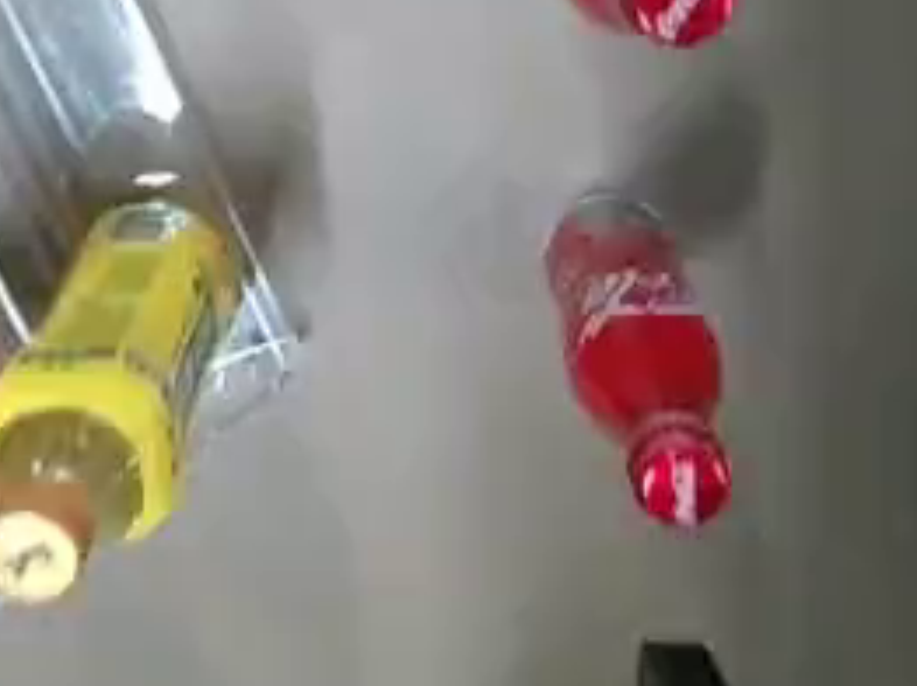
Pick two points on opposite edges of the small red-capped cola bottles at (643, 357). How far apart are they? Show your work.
Actual size ≈ 5.3 cm
Edge pixels: (567, 377), (720, 339)
Size in the image = √((720 − 567)² + (377 − 339)²) = 158 px
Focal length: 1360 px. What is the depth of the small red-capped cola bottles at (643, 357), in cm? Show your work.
Depth = focal length × actual size / size in the image = 1360 × 5.3 / 158 = 45.6 cm
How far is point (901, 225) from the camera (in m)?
0.554
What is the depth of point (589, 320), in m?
0.469
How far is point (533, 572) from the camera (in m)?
0.626
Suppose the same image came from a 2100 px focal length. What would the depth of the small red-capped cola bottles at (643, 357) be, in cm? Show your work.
Depth = focal length × actual size / size in the image = 2100 × 5.3 / 158 = 70.4 cm
